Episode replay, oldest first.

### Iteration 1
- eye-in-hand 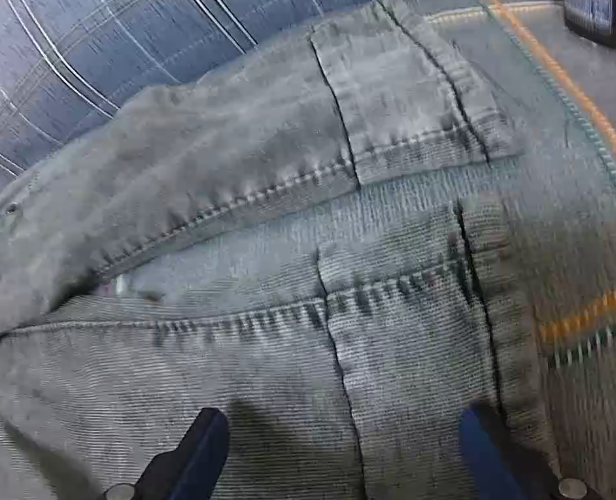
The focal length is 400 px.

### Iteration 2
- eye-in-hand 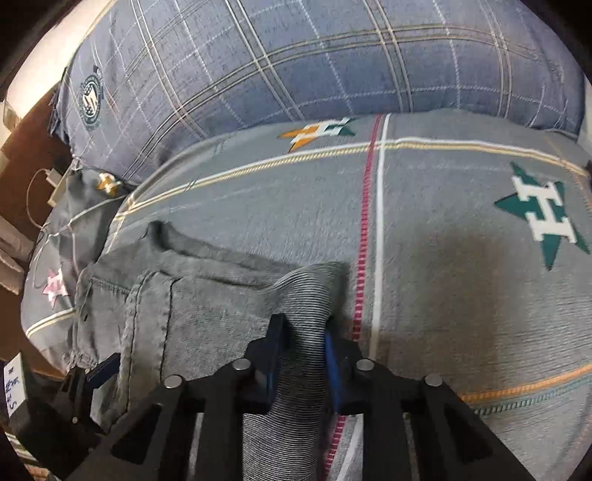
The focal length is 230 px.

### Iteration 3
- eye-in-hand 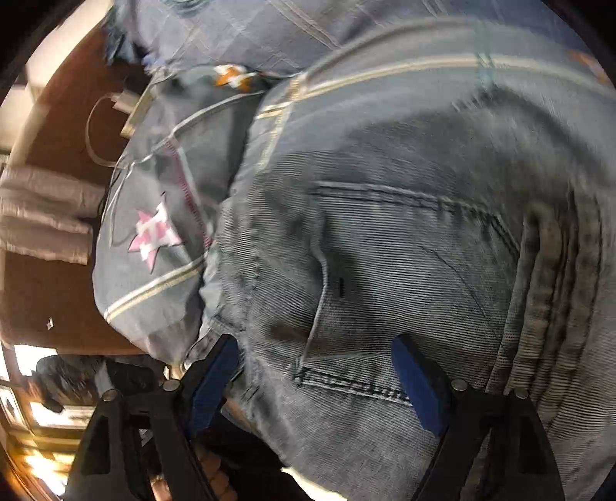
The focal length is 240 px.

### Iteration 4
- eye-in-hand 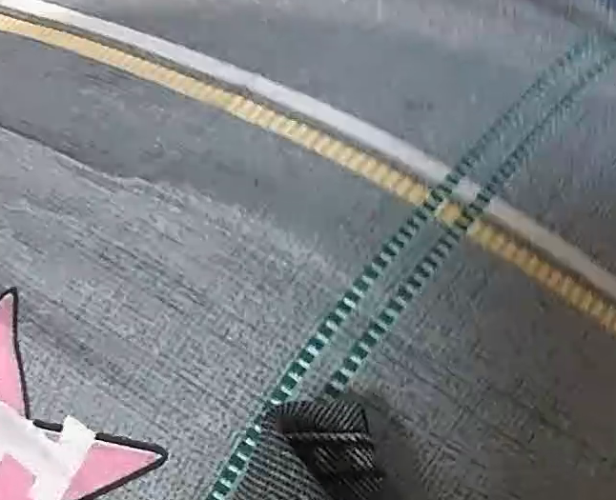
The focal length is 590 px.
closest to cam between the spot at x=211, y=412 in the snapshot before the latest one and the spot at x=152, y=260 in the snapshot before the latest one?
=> The spot at x=211, y=412 in the snapshot before the latest one sits closer.

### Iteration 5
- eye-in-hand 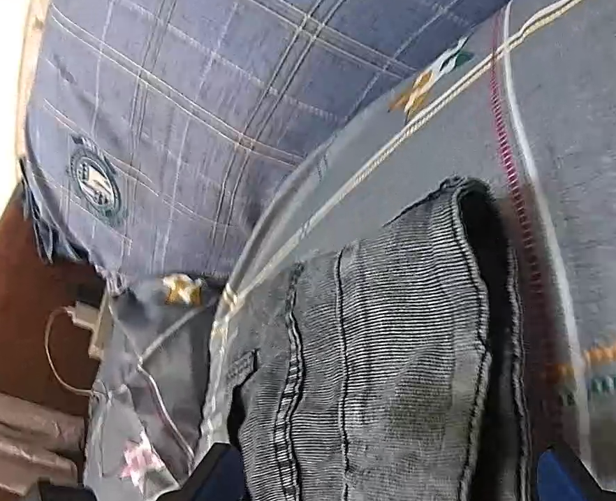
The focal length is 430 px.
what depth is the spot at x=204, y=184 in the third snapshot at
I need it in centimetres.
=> Estimated at 24.9 cm.
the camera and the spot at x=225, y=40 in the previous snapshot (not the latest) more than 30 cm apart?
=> Nope.
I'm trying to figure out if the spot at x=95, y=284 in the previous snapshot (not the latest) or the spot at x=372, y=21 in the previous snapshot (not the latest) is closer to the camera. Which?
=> The spot at x=95, y=284 in the previous snapshot (not the latest) is closer to the camera.
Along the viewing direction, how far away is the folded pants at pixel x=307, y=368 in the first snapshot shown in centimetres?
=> Close to 12.7 cm.
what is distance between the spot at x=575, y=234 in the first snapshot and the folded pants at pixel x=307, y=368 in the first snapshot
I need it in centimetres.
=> 10.0 cm
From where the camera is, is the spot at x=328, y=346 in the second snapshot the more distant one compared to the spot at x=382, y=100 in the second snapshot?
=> Nope.
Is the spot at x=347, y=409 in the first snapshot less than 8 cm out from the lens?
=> Nope.
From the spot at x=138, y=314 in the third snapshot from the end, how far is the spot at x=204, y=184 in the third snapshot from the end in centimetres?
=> roughly 19.5 cm
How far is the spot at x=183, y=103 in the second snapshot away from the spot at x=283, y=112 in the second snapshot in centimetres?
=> Looks like 17.6 cm.
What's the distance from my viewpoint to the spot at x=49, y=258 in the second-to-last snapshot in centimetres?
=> 15.5 cm.
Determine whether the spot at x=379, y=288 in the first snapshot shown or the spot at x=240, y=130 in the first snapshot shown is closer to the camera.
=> The spot at x=379, y=288 in the first snapshot shown is nearer.
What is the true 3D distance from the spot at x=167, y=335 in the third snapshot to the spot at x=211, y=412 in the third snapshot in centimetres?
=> About 23.8 cm.
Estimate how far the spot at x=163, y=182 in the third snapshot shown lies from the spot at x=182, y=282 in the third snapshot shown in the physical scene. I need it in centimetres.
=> Approximately 14.3 cm.
